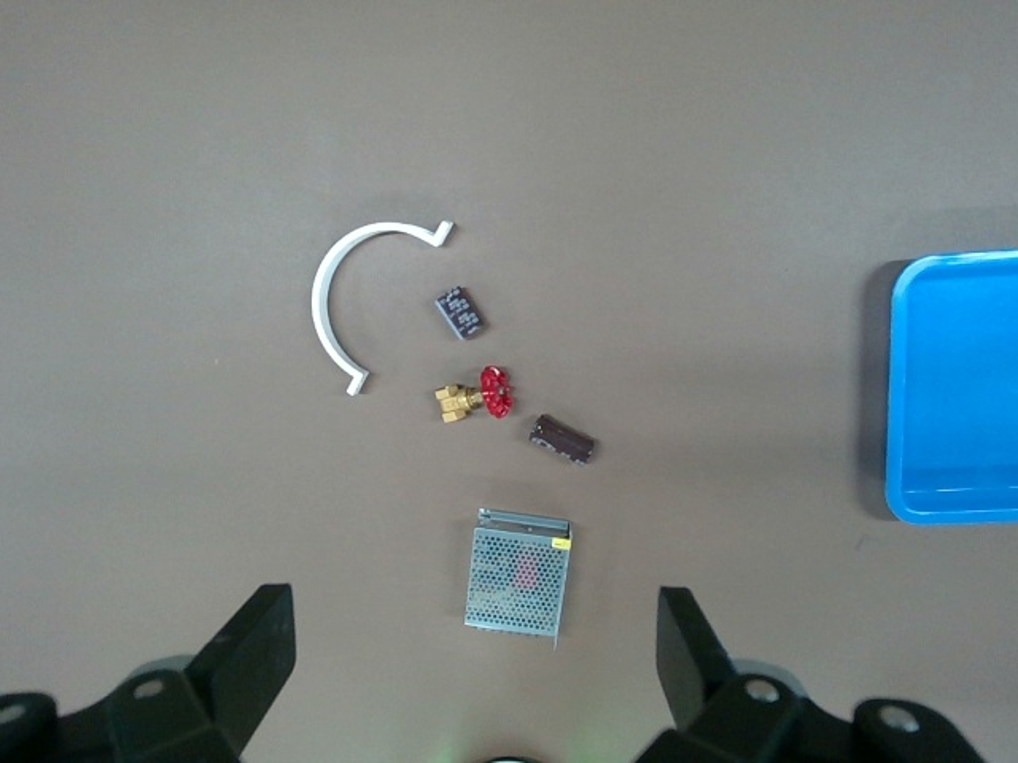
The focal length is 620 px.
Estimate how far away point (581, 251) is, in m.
0.61
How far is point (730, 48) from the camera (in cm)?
57.6
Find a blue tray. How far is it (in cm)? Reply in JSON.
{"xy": [951, 398], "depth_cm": 61.3}
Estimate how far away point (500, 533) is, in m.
0.62
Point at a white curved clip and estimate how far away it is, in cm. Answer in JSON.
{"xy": [323, 278], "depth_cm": 61.0}
